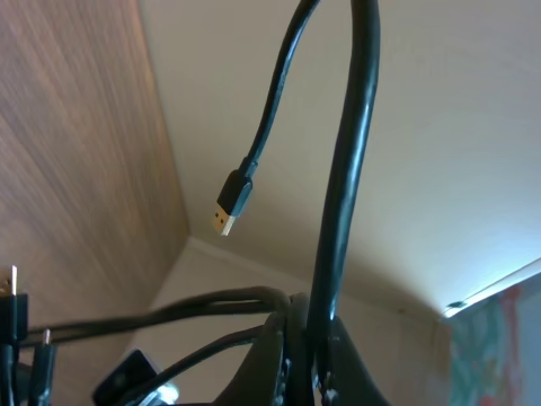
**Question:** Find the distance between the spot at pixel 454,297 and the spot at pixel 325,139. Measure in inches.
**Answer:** 21.4 inches

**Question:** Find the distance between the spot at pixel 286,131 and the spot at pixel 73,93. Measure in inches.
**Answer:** 11.6 inches

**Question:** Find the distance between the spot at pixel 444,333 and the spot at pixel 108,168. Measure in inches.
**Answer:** 35.7 inches

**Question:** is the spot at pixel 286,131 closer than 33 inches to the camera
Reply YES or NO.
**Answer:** YES

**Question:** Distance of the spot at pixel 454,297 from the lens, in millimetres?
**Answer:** 832 millimetres

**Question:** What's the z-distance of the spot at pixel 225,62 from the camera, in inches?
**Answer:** 20.8 inches

